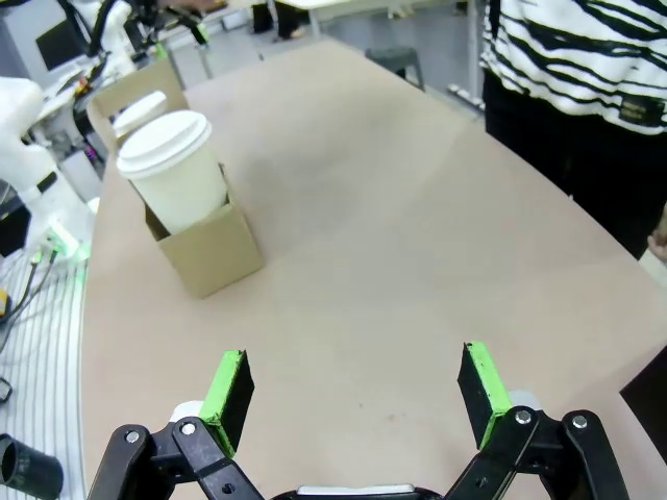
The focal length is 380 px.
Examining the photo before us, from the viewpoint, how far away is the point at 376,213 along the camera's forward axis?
0.426 m

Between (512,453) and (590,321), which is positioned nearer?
(512,453)

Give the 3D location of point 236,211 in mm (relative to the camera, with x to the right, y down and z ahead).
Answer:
(-92, -43, 346)

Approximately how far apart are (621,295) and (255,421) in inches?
14.15

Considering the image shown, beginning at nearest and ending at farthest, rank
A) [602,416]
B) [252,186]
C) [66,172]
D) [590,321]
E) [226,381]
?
[226,381]
[602,416]
[590,321]
[252,186]
[66,172]

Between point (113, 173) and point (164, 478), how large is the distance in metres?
0.715

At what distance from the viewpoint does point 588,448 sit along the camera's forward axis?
2.76 inches

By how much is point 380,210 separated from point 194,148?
0.732ft

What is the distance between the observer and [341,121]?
0.581 m

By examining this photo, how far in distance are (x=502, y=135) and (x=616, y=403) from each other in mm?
426

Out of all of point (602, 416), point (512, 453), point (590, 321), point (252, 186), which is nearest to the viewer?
point (512, 453)

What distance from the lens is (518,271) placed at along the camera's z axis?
13.34 inches

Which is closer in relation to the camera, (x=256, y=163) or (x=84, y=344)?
(x=84, y=344)

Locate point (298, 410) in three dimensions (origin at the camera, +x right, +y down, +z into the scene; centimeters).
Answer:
(-2.9, 12.5, 29.1)

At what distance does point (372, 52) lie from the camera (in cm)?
204.1

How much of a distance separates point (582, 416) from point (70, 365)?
716 millimetres

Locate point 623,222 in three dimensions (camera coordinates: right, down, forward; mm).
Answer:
(404, -50, 418)

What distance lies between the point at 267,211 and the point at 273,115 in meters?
0.269

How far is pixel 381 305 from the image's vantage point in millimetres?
345

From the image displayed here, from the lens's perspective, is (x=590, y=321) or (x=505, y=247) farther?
(x=505, y=247)

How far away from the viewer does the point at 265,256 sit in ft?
1.353

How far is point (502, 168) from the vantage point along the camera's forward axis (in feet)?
1.444

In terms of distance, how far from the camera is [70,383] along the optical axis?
51.0 centimetres
